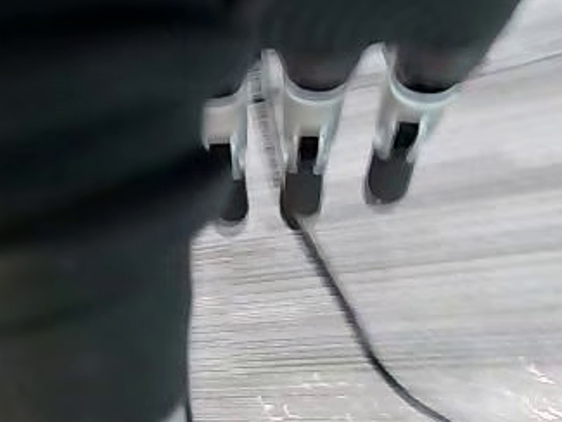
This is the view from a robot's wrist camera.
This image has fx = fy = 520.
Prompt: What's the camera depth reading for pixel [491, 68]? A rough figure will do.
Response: 25 inches

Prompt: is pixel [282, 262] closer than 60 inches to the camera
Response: Yes

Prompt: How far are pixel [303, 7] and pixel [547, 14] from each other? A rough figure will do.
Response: 26 inches

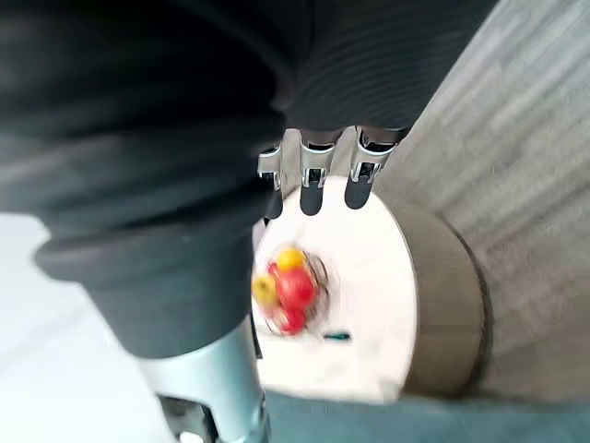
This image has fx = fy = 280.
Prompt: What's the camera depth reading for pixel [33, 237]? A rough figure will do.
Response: 34 inches

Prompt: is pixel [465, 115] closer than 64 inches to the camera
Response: Yes

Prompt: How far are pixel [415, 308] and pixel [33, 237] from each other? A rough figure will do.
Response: 42 inches

